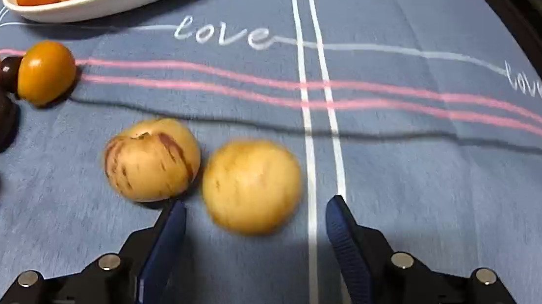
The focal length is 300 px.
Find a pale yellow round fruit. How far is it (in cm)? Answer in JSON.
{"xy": [251, 183], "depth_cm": 10.0}
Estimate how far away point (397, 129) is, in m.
0.145
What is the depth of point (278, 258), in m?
0.113
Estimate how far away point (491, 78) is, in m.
0.169
